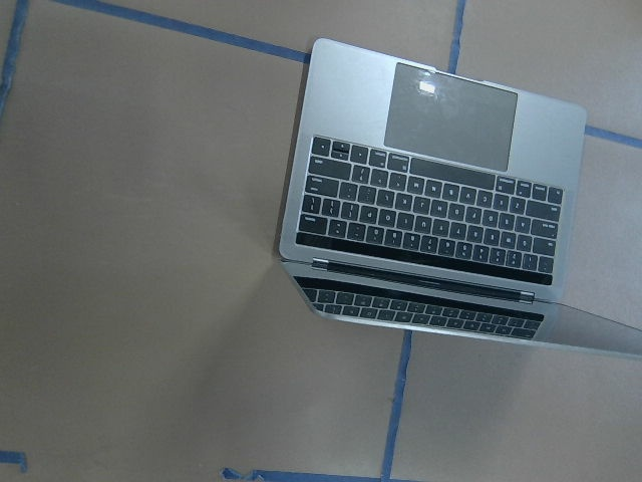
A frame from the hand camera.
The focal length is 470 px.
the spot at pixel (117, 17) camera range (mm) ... 416
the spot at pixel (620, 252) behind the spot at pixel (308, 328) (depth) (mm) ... 74
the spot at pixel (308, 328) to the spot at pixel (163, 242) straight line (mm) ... 157
